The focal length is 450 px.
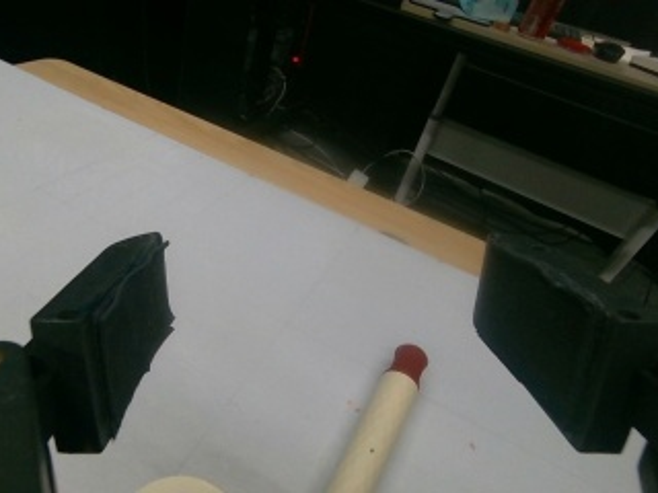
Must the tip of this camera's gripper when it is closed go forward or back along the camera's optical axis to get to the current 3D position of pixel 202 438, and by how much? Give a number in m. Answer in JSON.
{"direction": "forward", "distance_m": 0.119}

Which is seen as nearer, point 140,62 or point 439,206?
point 140,62

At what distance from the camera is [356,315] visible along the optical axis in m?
0.332

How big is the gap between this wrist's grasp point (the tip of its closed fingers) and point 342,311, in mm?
224

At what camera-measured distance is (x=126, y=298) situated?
74 millimetres

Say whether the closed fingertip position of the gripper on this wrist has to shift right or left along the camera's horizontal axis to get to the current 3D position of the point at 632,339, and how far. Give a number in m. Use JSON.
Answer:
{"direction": "right", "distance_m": 0.046}

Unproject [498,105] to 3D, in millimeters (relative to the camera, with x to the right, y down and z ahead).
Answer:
(555, -465, 1529)

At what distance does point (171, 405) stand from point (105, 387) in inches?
7.65

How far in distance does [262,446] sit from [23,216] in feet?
0.826

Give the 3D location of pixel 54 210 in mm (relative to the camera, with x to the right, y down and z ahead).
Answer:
(-218, -29, 336)

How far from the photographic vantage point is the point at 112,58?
1457mm

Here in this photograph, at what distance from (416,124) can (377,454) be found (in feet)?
5.331

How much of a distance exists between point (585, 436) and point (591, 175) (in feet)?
5.490

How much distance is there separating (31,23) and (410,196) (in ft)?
4.465

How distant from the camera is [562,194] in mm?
1588

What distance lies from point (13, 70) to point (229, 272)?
1.366 ft

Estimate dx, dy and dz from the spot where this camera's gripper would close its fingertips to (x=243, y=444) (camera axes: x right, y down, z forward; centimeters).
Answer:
(-4.4, 10.0, 12.3)

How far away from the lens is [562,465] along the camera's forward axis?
0.279 metres

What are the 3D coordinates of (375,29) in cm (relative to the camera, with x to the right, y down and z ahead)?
(16.9, -81.0, 168.5)

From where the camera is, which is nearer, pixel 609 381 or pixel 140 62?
pixel 609 381

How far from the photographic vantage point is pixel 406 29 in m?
1.017

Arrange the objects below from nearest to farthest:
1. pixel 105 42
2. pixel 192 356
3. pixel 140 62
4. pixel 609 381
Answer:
1. pixel 609 381
2. pixel 192 356
3. pixel 105 42
4. pixel 140 62

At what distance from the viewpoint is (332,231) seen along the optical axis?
0.407 m

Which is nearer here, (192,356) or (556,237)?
(192,356)

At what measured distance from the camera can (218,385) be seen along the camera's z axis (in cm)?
25.8

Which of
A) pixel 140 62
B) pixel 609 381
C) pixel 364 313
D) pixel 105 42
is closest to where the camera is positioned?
pixel 609 381

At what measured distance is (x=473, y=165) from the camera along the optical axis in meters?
1.666
